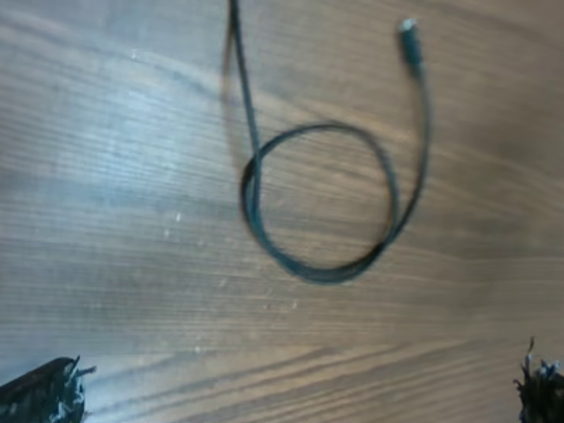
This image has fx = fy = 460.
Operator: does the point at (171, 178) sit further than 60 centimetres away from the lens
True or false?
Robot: False
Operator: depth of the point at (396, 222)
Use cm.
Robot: Roughly 33.6 centimetres.
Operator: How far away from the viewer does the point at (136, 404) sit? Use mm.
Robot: I'd estimate 258 millimetres.
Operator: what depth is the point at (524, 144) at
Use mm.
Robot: 398 millimetres.
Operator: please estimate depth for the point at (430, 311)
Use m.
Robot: About 0.363 metres.
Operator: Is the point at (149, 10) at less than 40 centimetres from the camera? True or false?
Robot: True
